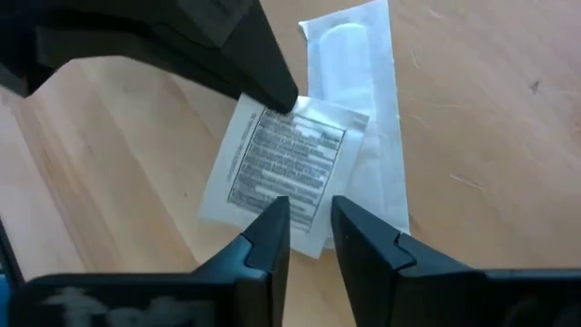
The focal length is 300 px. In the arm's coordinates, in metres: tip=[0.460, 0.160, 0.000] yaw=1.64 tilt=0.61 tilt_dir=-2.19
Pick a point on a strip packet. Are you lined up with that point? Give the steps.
Strip packet: at (352, 54)
Going straight down, the gripper lands at: (319, 211)
Error right in the image ~ 0.012 m
Error up in the image ~ 0.058 m
Image right, in the arm's axes = (cos(yaw), sin(yaw)) = (cos(1.64), sin(1.64)) = (-0.069, 0.998)
Image up, in the arm's axes = (-sin(yaw), cos(yaw)) = (-0.998, -0.069)
Move = error right * image right + error up * image up = 0.012 * (-0.069, 0.998) + 0.058 * (-0.998, -0.069) = (-0.059, 0.008) m
Goal = tip + move = (0.460, 0.160) + (-0.059, 0.008) = (0.401, 0.168) m
Distance to move = sqrt((-0.059)**2 + 0.008**2) = 0.060 m
Lined up (within 0.02 m)? 0.060 >= 0.02, so no
